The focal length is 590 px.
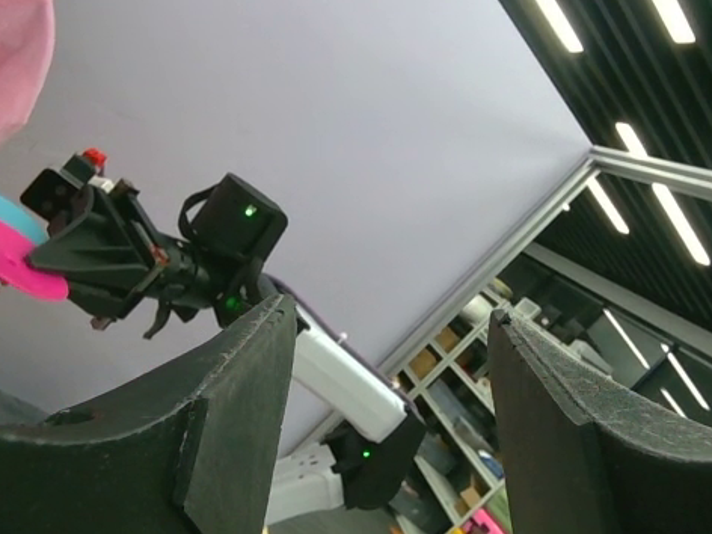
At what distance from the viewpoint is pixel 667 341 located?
420.8 centimetres

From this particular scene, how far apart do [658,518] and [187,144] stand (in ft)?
2.726

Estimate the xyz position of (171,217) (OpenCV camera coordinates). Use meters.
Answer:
(-0.259, -0.070, 0.840)

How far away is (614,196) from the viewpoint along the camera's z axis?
151.45 inches

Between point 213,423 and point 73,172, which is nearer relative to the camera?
point 213,423

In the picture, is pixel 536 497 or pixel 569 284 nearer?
pixel 536 497

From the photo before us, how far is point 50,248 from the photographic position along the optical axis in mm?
390

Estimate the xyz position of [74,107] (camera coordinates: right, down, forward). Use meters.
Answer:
(-0.361, -0.205, 0.765)

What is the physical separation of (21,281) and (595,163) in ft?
2.939

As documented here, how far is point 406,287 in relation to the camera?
0.990m

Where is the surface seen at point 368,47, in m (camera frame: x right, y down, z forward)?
(0.019, -0.320, 0.842)

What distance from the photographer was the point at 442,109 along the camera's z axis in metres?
0.906

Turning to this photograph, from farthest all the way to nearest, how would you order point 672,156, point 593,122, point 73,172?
point 593,122 → point 672,156 → point 73,172

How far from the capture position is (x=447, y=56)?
880mm

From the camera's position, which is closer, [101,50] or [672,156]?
[101,50]

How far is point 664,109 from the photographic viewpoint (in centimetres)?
274.9

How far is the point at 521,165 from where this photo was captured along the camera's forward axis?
0.977 meters

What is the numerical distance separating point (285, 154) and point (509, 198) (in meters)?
0.389

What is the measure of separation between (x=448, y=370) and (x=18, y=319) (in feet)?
13.462

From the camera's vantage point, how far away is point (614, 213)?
3.987 m

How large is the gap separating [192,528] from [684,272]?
14.365ft

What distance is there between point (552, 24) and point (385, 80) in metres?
2.465

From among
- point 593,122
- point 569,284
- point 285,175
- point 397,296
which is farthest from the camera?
point 569,284
